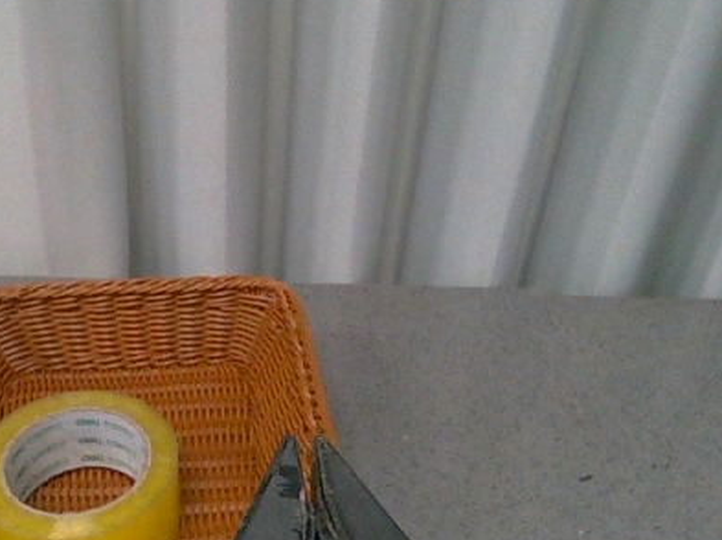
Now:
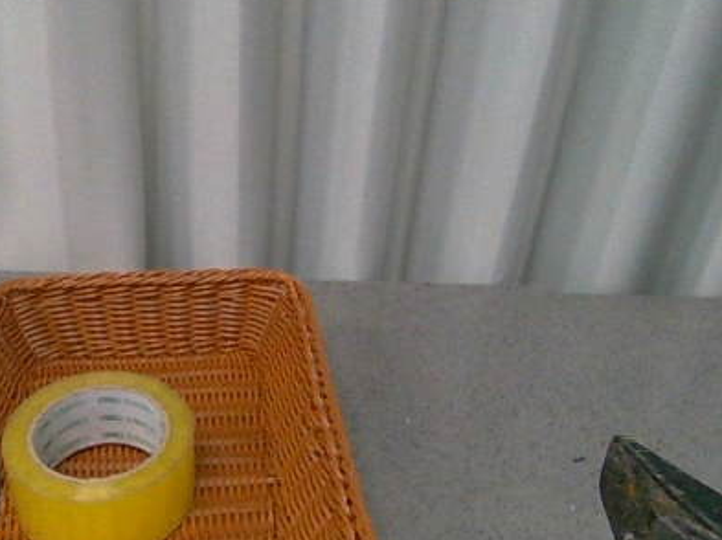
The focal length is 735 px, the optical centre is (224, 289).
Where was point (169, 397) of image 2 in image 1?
[152, 420]
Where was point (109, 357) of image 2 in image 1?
[89, 370]
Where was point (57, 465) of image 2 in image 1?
[33, 493]
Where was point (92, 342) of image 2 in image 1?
[72, 355]
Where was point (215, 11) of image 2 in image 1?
[200, 3]
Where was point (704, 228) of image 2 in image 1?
[711, 228]
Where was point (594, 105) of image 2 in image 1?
[597, 100]
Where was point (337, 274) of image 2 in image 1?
[329, 277]
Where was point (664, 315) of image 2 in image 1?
[669, 318]
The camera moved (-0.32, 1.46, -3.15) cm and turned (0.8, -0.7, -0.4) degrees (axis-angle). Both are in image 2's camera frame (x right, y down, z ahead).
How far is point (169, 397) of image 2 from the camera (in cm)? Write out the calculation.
Same point in image 1: (152, 420)
Lens distortion: small
With the camera's turn undone = (152, 420) rotated by (-0.8, 0.7, 0.4) degrees = (160, 430)
Shift in y = 430 - 397 = 33 px
Pixels from centre = 430 - 289 = 141 px
Depth = (focal length * move down - pixels from centre * move ahead) / shift = (735 * 1.46 - 141 * (-3.15)) / 33 = (1073.1 - (-444.15)) / 33 = 1517.25 / 33 = 46.0 cm
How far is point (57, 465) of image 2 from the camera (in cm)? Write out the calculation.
Same point in image 1: (33, 493)
Lens distortion: small
With the camera's turn undone = (33, 493) rotated by (-0.8, 0.7, 0.4) degrees = (40, 502)
Shift in y = 502 - 465 = 37 px
Pixels from centre = 502 - 289 = 213 px
Depth = (focal length * move down - pixels from centre * move ahead) / shift = (735 * 1.46 - 213 * (-3.15)) / 37 = (1073.1 - (-670.95)) / 37 = 1744.05 / 37 = 47.1 cm
